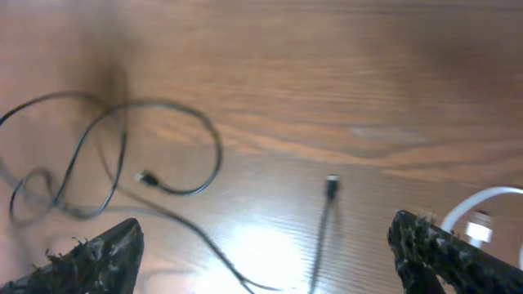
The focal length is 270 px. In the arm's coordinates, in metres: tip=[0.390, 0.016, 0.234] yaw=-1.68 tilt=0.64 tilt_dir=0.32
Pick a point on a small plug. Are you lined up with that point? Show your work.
Small plug: at (333, 178)
Where the gripper would land if it went straight down: (319, 202)
Offset right in the picture ≈ 0.017 m
Offset up in the picture ≈ 0.028 m
Picture right, in the arm's axes = (cos(yaw), sin(yaw)) = (cos(-1.68), sin(-1.68)) = (-0.109, -0.994)
Picture up, in the arm's axes = (-sin(yaw), cos(yaw)) = (0.994, -0.109)
Move = offset right · picture right + offset up · picture up = 0.017 · (-0.109, -0.994) + 0.028 · (0.994, -0.109) = (0.026, -0.020) m
New position = tip + move = (0.390, 0.016) + (0.026, -0.020) = (0.416, -0.004) m
Length of the move = √(0.026² + (-0.020)²) = 0.033 m
Lined up (within 0.02 m)? 0.033 ≥ 0.02, so no
